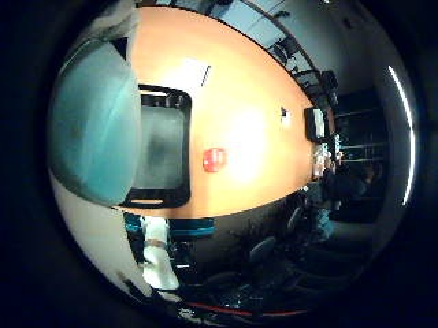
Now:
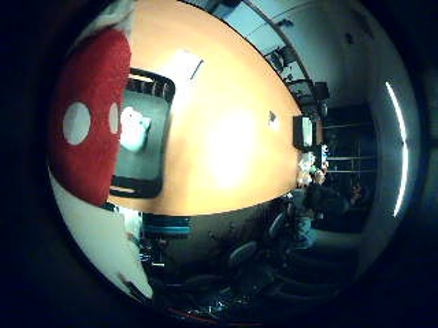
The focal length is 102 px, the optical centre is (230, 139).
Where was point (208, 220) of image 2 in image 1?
[229, 220]
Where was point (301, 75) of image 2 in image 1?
[307, 66]
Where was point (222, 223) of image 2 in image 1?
[242, 221]
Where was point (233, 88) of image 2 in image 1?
[242, 89]
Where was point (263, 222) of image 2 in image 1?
[281, 217]
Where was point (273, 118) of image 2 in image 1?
[284, 113]
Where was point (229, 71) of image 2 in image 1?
[236, 73]
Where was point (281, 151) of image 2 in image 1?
[295, 145]
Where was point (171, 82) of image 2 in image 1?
[186, 94]
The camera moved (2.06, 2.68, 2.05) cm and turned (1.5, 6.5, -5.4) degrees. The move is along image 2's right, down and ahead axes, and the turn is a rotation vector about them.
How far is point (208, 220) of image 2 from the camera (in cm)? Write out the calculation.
Match in image 1: (229, 220)
Lens distortion: too large to triangulate
Depth ≈ 120.4 cm
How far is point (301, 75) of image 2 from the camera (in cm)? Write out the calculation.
Match in image 1: (307, 66)
Lens distortion: too large to triangulate
Depth ≈ 244.2 cm
